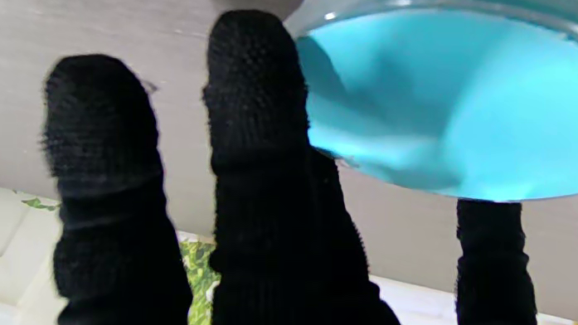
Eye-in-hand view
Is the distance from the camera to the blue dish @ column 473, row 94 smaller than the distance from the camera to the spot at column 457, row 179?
Yes

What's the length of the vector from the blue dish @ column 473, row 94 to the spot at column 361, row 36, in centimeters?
Best guess: 2.6 centimeters.

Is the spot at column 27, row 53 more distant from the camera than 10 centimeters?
Yes

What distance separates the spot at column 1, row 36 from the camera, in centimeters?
Around 16.3 centimeters.

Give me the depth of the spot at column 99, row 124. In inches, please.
I'd estimate 3.3 inches.

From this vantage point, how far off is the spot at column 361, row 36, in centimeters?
I'd say 8.6 centimeters.

